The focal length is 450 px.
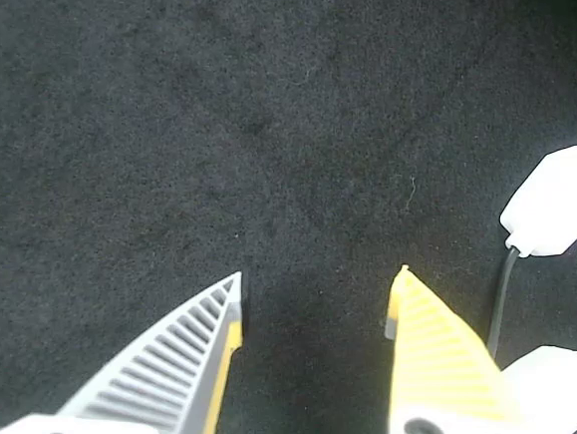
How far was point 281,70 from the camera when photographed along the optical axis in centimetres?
20.2

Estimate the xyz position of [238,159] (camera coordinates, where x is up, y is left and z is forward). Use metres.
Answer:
(0.024, 0.021, 0.189)

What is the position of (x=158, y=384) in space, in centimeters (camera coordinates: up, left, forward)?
(-3.4, 2.6, 9.0)

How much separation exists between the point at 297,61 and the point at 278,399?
0.472 ft

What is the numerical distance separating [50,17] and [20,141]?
0.05 meters

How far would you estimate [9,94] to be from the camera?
0.17 meters

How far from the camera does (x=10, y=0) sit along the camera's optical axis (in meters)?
0.17

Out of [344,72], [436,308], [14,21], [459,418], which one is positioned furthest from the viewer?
[344,72]

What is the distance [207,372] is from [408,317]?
5.2 centimetres

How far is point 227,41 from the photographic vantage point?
0.20 m

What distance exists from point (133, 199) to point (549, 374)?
187 millimetres

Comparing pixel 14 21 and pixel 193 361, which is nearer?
pixel 193 361

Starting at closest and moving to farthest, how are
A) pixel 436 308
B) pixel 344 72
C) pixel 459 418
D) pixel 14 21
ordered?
1. pixel 459 418
2. pixel 436 308
3. pixel 14 21
4. pixel 344 72

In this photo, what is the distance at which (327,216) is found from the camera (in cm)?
19.5

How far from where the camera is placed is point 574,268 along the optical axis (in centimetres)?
22.7

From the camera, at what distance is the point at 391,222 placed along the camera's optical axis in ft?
0.67

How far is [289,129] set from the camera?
198 mm

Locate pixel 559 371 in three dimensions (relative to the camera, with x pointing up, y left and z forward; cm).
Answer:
(-6.6, -11.5, 19.7)

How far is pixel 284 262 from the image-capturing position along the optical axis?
0.19m

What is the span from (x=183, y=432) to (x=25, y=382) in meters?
0.10

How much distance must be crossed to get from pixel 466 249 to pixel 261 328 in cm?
10.2

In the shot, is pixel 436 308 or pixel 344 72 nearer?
pixel 436 308

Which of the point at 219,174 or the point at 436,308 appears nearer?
the point at 436,308
